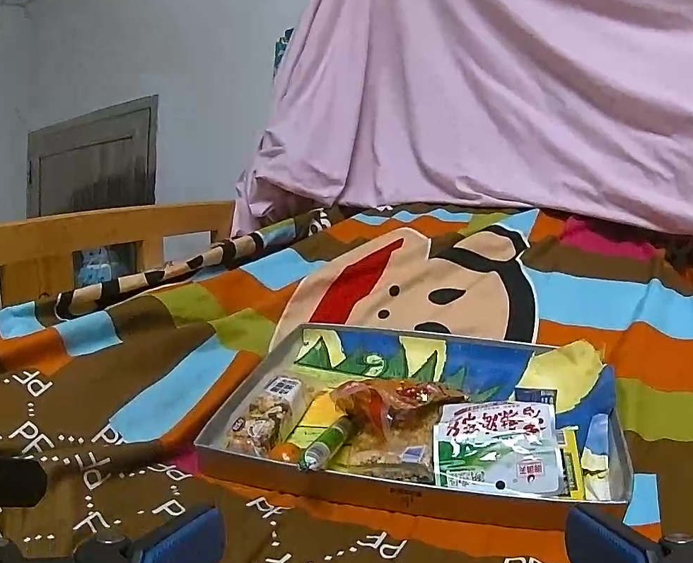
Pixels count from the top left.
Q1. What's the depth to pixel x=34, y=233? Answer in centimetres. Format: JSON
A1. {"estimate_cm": 63.8}

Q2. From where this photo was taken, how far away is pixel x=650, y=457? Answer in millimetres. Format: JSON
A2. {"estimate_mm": 387}

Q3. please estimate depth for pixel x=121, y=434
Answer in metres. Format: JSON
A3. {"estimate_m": 0.418}

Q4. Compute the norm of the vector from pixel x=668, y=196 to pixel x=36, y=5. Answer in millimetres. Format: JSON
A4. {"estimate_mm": 2610}

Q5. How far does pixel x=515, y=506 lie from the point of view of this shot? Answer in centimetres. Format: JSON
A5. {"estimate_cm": 33.2}

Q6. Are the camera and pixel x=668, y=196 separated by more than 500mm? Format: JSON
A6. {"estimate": true}

